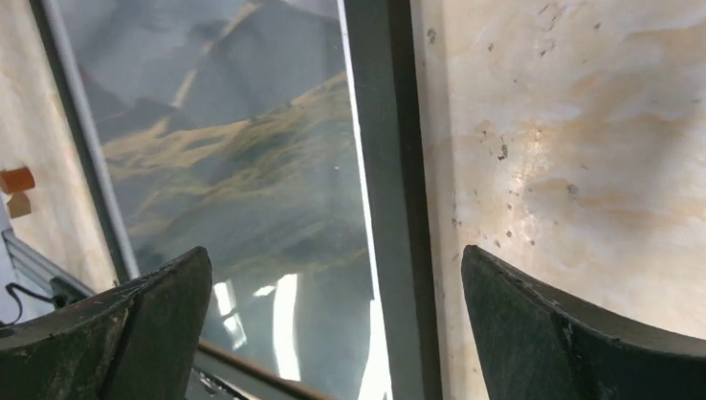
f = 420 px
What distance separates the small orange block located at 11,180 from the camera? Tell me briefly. Maybe 521 millimeters.
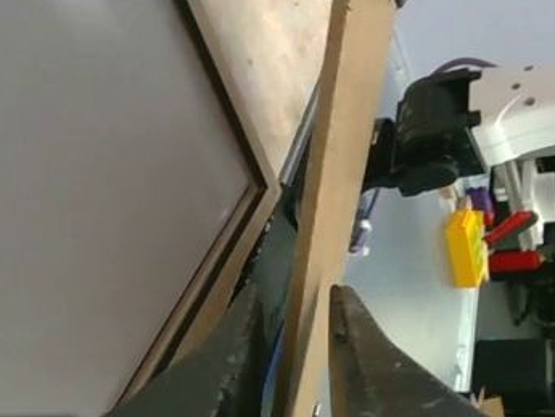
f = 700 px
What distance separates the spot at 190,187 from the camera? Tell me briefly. Maybe 457 millimeters.
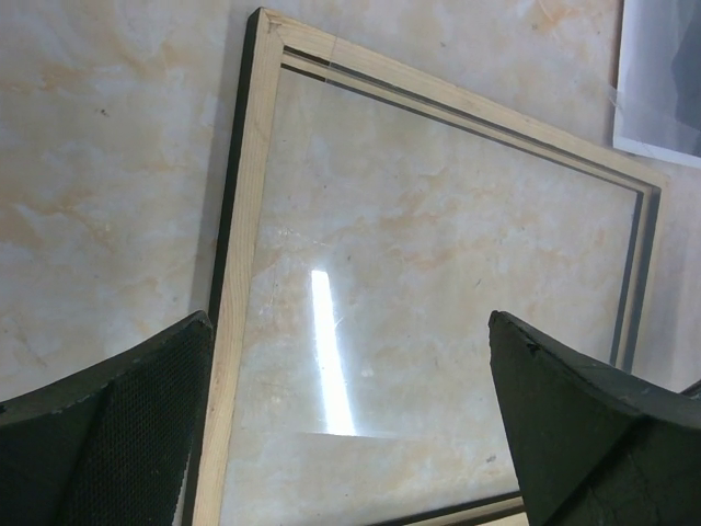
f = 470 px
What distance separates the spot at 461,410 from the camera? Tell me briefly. Maybe 380 millimeters.
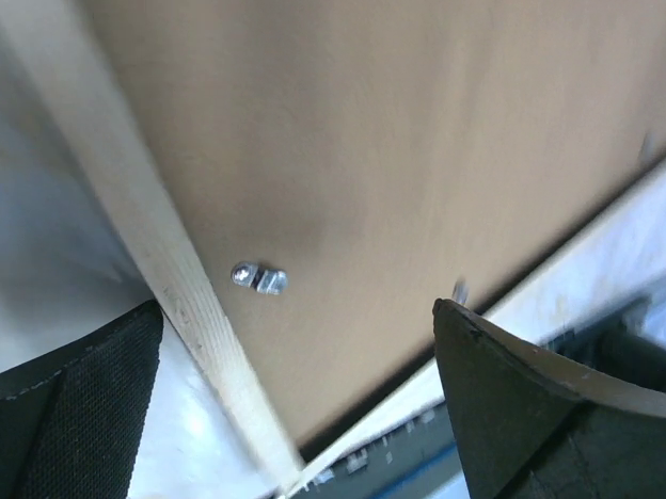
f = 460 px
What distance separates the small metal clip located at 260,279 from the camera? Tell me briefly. Maybe 167 millimeters.
